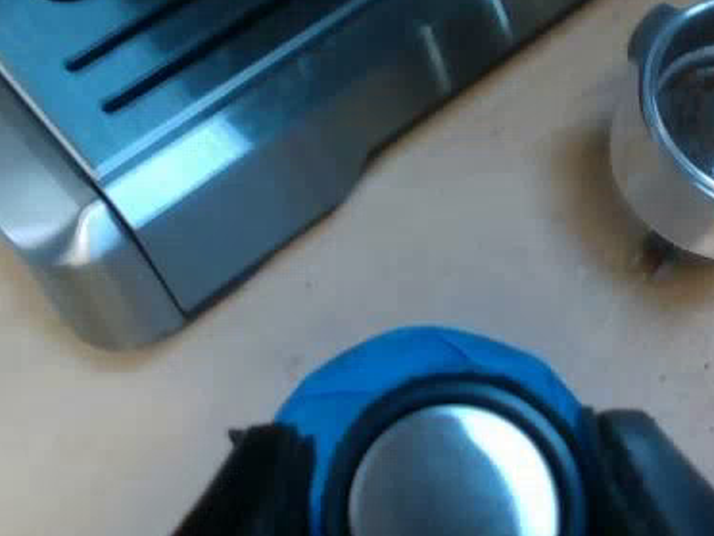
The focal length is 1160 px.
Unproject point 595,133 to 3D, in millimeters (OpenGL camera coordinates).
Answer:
(71, 40, -342)

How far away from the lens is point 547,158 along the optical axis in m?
0.339

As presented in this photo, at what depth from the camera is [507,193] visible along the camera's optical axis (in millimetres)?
334

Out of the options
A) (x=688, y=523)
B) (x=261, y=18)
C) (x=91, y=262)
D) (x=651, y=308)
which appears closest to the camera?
(x=688, y=523)

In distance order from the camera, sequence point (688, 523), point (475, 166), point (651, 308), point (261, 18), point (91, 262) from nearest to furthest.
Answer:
point (688, 523) → point (91, 262) → point (261, 18) → point (651, 308) → point (475, 166)

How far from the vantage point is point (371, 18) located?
11.64 inches

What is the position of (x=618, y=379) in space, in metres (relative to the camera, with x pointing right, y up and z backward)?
(0.070, -0.030, -0.308)

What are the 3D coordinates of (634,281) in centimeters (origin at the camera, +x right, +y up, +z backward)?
(7.7, -0.4, -32.1)

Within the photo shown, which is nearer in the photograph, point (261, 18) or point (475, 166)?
point (261, 18)

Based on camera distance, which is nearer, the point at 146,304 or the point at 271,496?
the point at 271,496

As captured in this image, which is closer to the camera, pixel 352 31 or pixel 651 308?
pixel 352 31

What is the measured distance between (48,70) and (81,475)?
0.103 m

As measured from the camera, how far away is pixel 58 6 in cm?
29.8

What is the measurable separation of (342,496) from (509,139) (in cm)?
25.6

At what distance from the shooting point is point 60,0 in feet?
1.000

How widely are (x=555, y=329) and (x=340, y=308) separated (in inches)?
2.33

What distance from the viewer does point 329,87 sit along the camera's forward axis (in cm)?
29.1

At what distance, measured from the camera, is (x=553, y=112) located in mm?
346

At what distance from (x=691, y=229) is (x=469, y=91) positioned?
10.1 centimetres

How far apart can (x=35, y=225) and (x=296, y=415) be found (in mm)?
143

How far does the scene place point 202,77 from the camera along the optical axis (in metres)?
0.287

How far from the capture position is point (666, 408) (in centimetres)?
30.4
